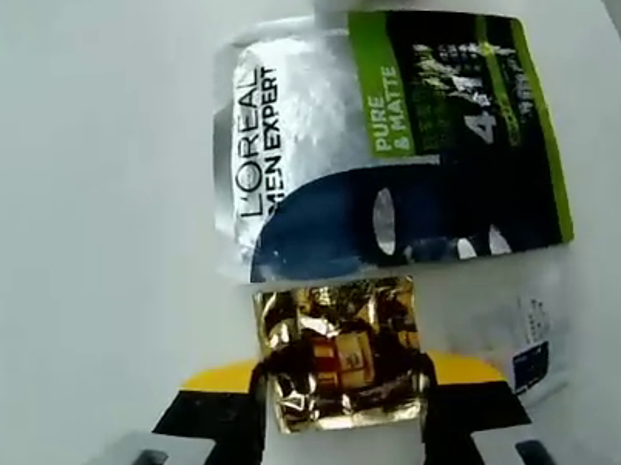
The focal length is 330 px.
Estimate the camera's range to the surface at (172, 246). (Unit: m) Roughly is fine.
0.13 meters

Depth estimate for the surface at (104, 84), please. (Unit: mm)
141 millimeters

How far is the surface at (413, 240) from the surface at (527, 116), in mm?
82 millimeters

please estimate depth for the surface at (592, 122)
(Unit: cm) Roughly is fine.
12 centimeters

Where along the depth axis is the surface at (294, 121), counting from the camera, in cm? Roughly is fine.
13 centimeters

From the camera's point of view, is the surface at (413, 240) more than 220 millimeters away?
no

